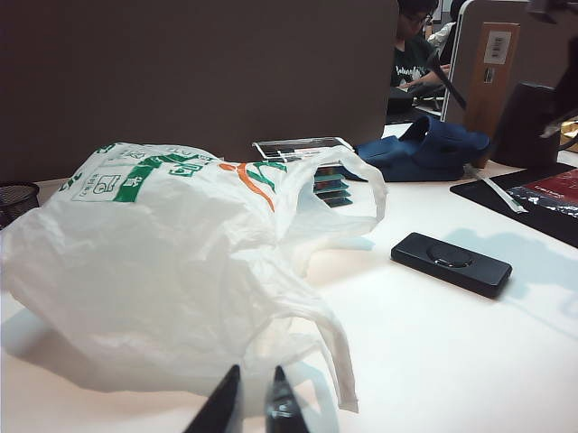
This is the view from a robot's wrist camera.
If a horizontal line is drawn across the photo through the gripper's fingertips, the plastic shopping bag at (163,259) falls above it.
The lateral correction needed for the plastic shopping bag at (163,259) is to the left.
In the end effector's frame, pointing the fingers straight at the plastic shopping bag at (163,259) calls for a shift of 4 inches left and 5 inches down.
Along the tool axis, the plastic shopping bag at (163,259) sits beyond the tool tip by 9 inches.
